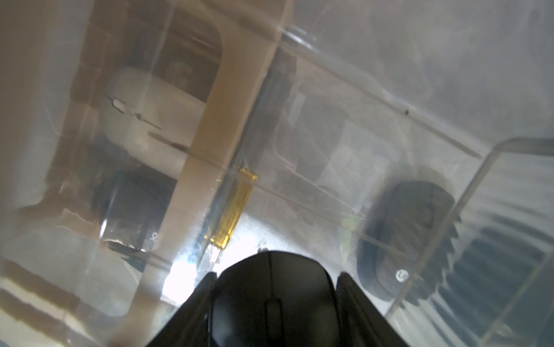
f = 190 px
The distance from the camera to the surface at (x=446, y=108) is 6.0 in.
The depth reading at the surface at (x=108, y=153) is 7.0 in.
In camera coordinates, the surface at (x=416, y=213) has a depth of 6.5 in.
